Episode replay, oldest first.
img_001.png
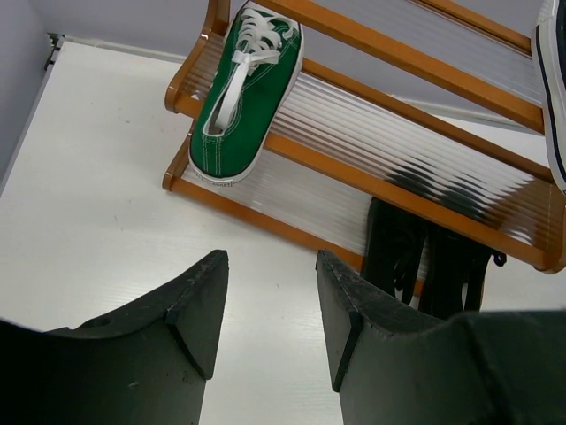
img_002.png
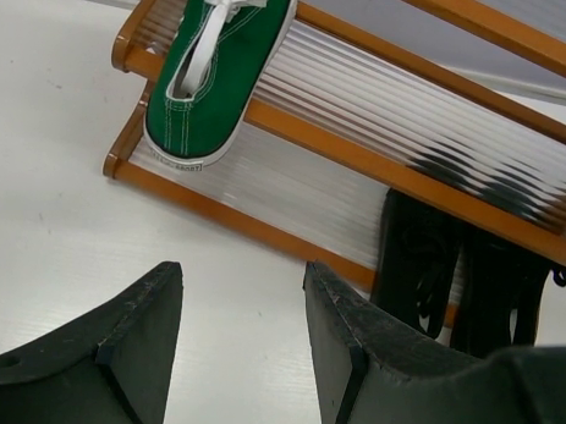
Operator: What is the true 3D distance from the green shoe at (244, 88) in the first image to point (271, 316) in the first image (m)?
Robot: 0.296
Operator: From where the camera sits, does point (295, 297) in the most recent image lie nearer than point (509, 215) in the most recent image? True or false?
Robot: False
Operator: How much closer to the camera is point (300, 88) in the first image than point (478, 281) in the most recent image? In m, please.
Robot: 0.066
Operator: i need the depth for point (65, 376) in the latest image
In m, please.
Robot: 0.063
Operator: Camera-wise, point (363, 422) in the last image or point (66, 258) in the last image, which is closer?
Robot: point (363, 422) in the last image
